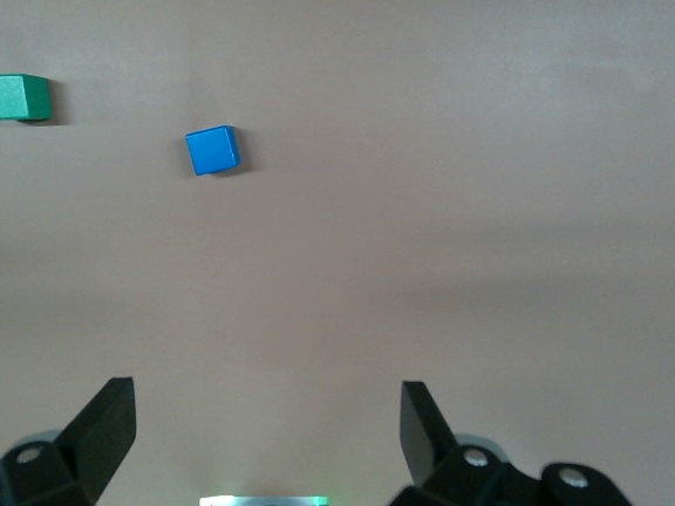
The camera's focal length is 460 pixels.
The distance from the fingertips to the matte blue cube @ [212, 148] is 40.6cm.
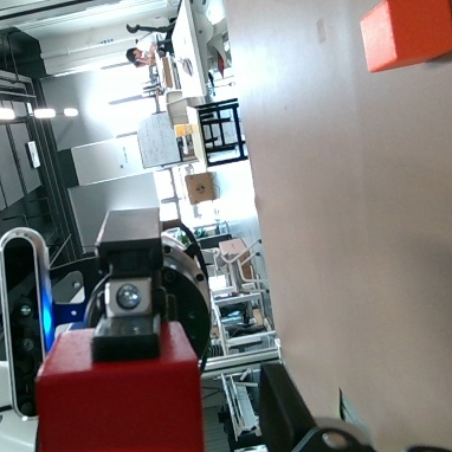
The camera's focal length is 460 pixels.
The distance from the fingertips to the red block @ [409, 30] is 34.2cm.
